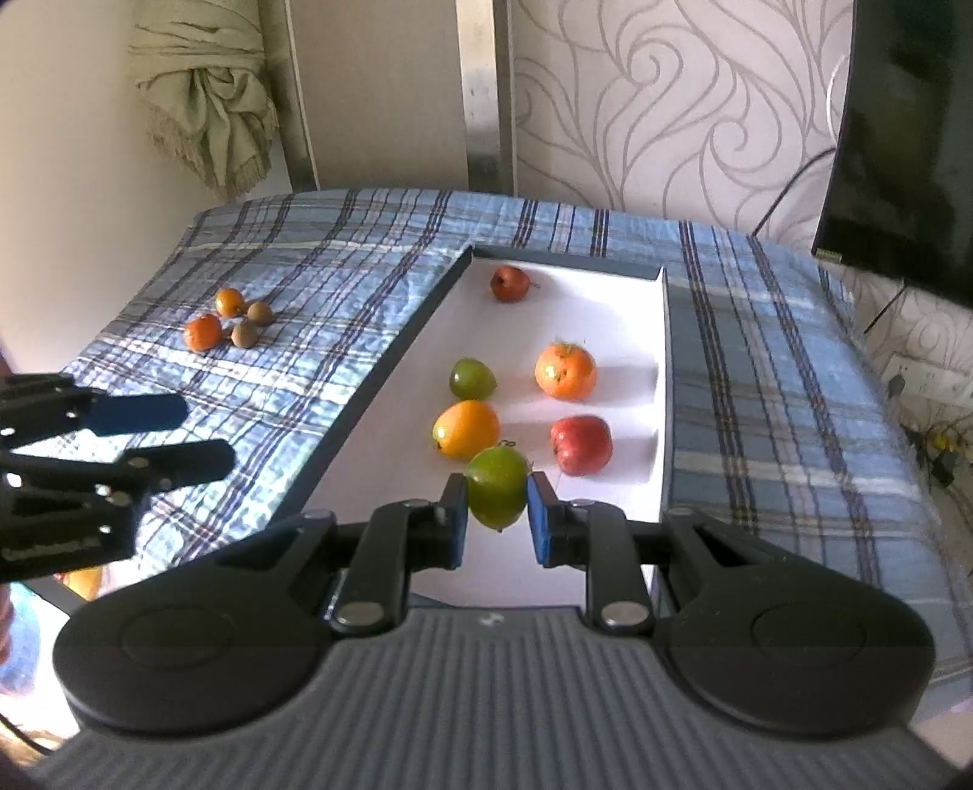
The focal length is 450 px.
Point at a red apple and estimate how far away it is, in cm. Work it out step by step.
Location: (581, 444)
Edge pixels: (576, 416), (588, 476)
Span in the image = sqrt((588 - 576)^2 + (476 - 416)^2) = 61 px
Actual span: about 3.4 cm
Depth = focal length * actual span / span in the image = 450 * 3.4 / 61 = 25.1 cm
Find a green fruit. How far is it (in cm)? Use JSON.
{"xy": [497, 496], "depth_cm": 13.4}
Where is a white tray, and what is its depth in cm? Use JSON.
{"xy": [609, 292], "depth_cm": 37.7}
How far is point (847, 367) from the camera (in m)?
0.312
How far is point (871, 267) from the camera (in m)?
0.468
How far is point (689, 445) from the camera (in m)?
0.266
